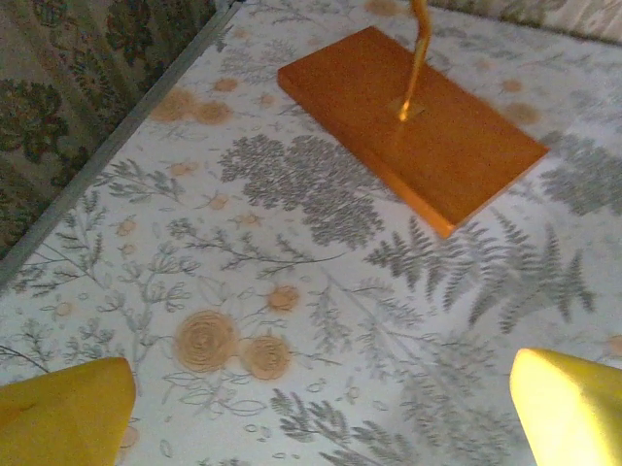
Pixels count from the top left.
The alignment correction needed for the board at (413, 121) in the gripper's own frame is 0.080 meters to the right and 0.018 meters up.
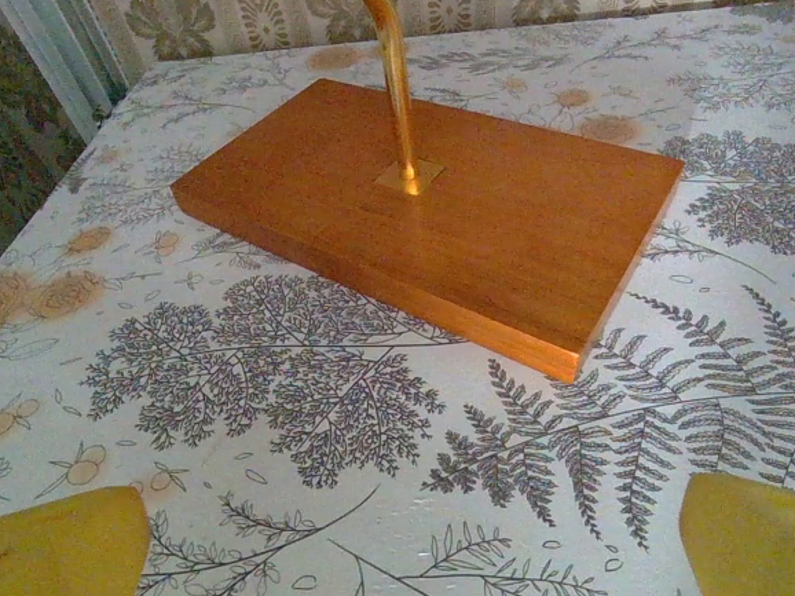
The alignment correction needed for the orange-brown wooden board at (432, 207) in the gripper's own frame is 0.011 meters to the right and 0.011 meters up.
